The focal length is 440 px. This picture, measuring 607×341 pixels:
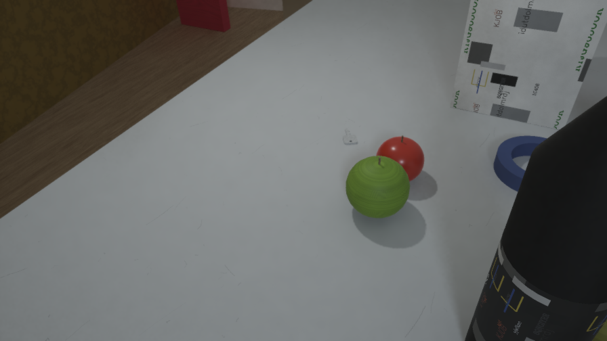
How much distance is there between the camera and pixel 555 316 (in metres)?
0.315

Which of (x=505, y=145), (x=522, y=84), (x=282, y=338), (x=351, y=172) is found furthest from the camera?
(x=522, y=84)

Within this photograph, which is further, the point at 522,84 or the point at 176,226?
the point at 522,84

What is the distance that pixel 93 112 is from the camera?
8.113ft

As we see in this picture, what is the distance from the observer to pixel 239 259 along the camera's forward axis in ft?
1.767

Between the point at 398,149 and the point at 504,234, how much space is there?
26.8 centimetres

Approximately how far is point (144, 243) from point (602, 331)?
1.647 feet

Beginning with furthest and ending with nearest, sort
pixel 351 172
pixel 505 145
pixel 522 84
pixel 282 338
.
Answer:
pixel 522 84, pixel 505 145, pixel 351 172, pixel 282 338

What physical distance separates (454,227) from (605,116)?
0.329 m

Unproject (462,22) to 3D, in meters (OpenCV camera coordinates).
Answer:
(0.383, -0.357, 1.068)

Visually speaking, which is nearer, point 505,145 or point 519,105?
point 505,145

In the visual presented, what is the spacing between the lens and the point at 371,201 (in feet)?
1.764

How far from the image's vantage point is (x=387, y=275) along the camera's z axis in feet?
1.676

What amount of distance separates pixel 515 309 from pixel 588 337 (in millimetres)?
56

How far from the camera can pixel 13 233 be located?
1.932 ft

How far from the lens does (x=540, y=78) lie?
0.681 m

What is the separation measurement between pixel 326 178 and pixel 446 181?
0.171 metres

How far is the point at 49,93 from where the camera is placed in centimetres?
251.2

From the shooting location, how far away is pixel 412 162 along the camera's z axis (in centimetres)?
59.2

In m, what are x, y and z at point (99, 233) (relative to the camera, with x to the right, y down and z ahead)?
(-0.268, 0.083, 0.582)

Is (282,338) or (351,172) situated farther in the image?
(351,172)

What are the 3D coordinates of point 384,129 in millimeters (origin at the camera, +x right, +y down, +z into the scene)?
(135, -68, 737)

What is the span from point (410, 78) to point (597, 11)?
33.1 cm
